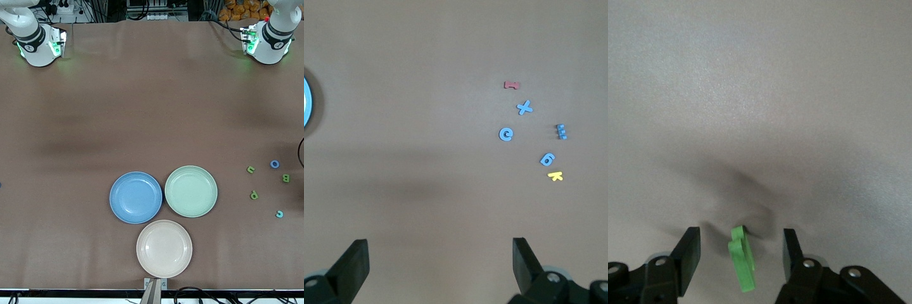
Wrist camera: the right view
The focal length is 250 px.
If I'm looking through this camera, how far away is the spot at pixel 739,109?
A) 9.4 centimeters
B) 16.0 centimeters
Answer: B
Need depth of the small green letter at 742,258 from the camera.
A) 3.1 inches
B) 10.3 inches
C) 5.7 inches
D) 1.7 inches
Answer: C
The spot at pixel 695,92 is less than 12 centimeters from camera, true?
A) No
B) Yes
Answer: A
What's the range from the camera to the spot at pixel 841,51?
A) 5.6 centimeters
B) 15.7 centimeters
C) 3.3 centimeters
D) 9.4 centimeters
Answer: B
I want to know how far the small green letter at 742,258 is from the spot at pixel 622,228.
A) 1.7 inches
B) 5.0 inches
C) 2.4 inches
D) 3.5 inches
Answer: D
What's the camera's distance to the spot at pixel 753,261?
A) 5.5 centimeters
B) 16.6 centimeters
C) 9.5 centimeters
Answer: B
